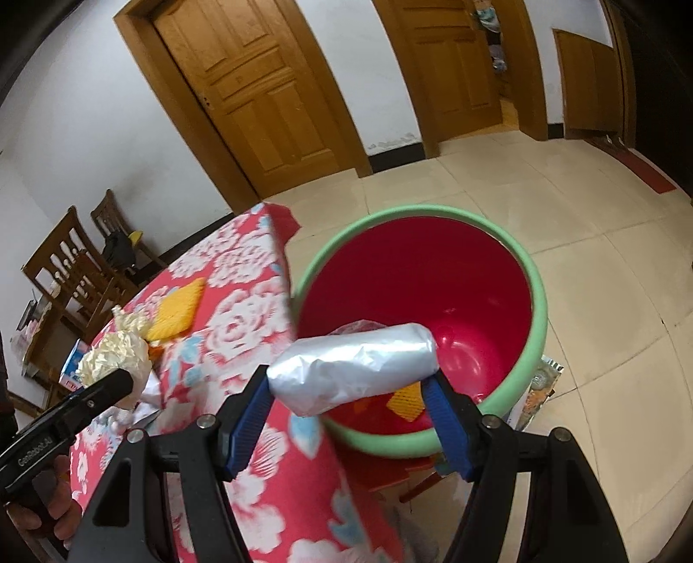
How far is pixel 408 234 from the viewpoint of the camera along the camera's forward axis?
11.69 inches

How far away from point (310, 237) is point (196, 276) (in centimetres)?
104.4

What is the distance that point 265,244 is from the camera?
1.030 ft

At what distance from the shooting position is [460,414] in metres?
0.08

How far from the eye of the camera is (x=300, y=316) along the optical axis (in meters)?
0.28

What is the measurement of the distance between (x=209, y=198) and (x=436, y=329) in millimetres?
1799

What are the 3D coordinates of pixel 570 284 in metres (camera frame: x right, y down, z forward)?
(0.748, -0.056, 0.659)

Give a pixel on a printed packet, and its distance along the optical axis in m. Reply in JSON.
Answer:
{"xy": [539, 390], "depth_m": 0.321}

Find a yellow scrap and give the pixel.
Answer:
(405, 401)

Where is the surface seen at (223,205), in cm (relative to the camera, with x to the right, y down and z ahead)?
(-87.7, -68.0, 165.8)

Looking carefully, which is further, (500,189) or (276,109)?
(276,109)

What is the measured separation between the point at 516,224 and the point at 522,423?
34.82 inches

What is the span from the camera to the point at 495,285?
10.35 inches

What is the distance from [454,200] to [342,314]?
1053mm

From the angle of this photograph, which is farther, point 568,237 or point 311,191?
point 311,191

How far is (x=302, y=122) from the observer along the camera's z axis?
1447 mm

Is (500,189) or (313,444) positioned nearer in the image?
(313,444)

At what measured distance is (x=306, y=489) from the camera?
0.411 ft

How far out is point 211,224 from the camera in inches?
69.37
